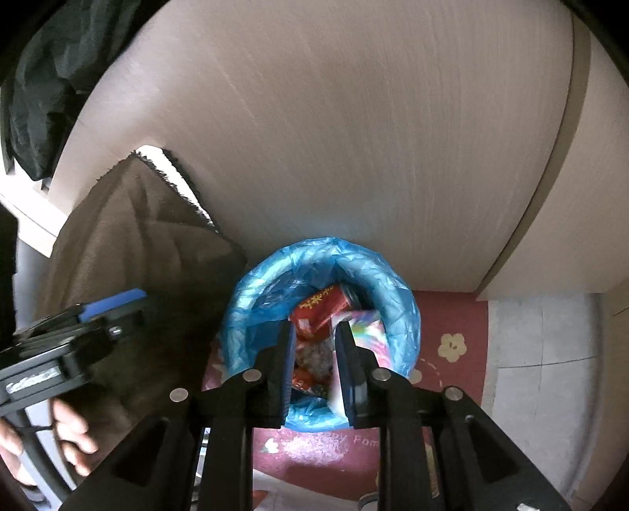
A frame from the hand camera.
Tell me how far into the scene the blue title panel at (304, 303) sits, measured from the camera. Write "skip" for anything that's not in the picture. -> skip
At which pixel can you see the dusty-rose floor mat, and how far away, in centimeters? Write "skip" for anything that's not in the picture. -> (452, 315), 44.7 centimetres
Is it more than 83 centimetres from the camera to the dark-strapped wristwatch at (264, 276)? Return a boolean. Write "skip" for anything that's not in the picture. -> skip
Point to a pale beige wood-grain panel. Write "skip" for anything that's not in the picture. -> (334, 138)
